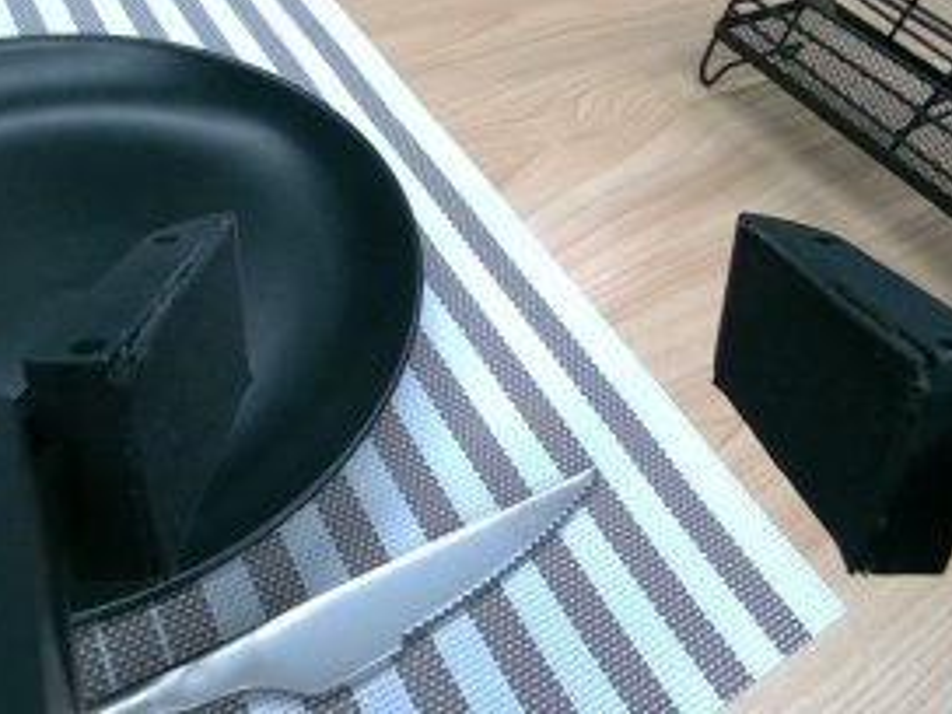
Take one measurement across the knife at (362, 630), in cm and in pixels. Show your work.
Physical span ≈ 2.1 cm
Edge pixels: (339, 585), (380, 666)
Span in the image = √((380 − 339)² + (666 − 585)²) = 91 px
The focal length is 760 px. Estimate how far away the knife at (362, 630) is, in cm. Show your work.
Distance = focal length × physical span / span in the image = 760 × 2.1 / 91 = 17.5 cm
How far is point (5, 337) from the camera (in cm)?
22.1
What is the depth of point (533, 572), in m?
0.201
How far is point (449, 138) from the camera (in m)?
0.314
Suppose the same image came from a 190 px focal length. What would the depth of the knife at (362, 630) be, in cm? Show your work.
Distance = focal length × physical span / span in the image = 190 × 2.1 / 91 = 4.4 cm
